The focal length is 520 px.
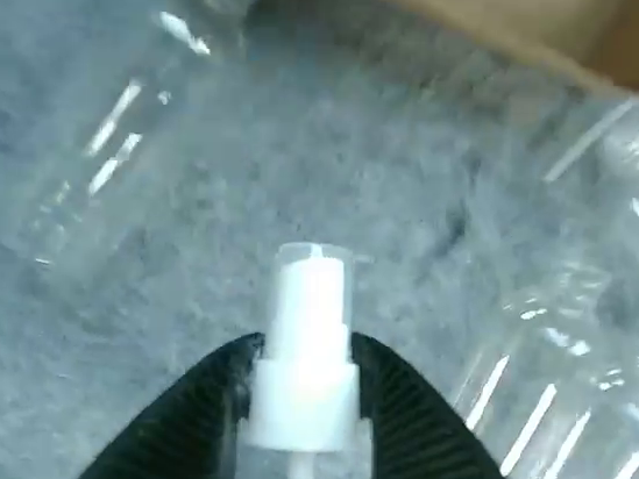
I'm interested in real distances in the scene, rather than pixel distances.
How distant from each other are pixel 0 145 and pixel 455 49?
171mm

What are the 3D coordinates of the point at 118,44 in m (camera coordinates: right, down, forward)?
(-0.071, -0.069, 0.190)

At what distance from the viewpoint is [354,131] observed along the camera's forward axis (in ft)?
0.640

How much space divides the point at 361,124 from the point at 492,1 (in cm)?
5.9

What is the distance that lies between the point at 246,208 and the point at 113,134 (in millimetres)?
56

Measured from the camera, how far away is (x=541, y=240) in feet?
0.662

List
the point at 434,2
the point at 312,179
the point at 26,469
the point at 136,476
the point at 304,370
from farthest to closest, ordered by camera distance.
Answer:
the point at 26,469 > the point at 312,179 > the point at 434,2 > the point at 304,370 > the point at 136,476

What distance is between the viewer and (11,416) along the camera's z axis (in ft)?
0.764

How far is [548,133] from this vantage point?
0.191m

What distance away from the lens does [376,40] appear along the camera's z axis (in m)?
0.187

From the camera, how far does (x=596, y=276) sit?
205 mm

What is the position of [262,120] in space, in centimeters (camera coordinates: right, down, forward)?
(-2.1, -4.4, 19.5)

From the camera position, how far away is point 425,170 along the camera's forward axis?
0.647ft

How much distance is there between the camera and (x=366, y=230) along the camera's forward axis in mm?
205

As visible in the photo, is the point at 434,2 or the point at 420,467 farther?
the point at 434,2

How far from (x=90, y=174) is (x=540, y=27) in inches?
6.73

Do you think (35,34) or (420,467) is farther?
(35,34)

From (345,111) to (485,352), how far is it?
0.114 metres

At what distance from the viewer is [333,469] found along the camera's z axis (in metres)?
0.236

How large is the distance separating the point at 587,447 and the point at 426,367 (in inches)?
3.19

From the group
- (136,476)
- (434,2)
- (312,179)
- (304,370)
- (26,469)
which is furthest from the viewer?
(26,469)

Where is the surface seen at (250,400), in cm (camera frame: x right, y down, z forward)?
(-1.5, 3.5, 11.3)

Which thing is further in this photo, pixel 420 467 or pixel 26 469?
pixel 26 469
